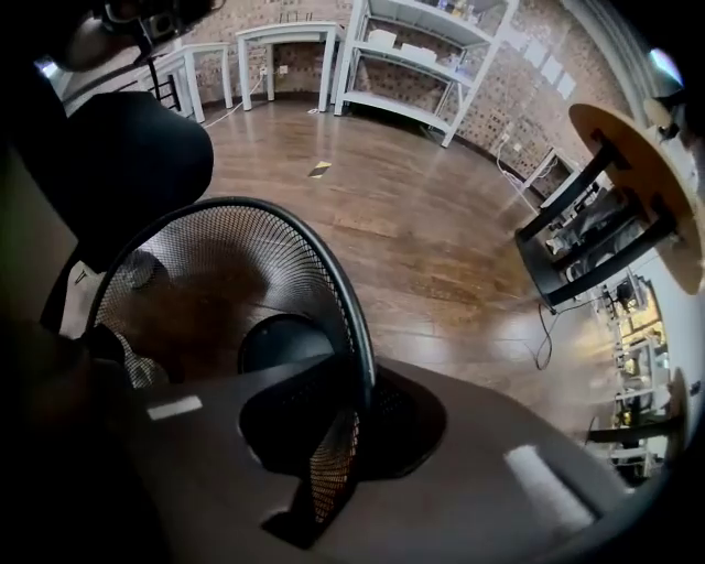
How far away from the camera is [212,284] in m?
0.317

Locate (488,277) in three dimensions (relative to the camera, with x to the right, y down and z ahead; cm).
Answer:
(46.9, 0.6, 48.1)

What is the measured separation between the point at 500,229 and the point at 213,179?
1302mm

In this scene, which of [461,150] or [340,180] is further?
[461,150]

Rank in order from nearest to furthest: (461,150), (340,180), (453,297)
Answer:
(453,297) → (340,180) → (461,150)

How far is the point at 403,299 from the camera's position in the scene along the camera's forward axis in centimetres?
38.7

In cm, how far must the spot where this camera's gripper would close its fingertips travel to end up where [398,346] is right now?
26.9

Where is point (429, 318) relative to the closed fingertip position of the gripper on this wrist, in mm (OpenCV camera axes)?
(191, 53, 268)

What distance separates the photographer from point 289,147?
2.100 feet

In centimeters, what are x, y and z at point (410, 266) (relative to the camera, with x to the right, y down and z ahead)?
(15.6, -2.5, 43.5)

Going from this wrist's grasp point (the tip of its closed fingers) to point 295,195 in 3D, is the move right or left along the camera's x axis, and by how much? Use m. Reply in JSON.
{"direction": "left", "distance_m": 0.176}

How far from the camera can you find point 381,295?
0.382 m

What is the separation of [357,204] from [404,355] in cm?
45.2

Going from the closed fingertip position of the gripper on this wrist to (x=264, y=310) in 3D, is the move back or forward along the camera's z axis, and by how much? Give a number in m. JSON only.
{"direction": "forward", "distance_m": 0.212}

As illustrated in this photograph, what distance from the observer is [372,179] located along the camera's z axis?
23.65 inches

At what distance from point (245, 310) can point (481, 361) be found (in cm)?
58.8

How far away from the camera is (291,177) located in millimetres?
528

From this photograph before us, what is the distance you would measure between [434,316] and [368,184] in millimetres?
506

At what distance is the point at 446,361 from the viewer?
33.1 cm

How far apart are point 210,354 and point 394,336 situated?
390 mm

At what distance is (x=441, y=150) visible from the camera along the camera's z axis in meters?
1.008

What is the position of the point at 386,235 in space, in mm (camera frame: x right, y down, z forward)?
(97, -117, 471)

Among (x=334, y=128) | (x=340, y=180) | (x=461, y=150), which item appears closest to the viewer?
(x=340, y=180)

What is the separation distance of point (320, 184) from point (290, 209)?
161 millimetres

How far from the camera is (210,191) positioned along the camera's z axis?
44.9cm

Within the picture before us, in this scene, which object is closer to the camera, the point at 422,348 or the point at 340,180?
the point at 422,348
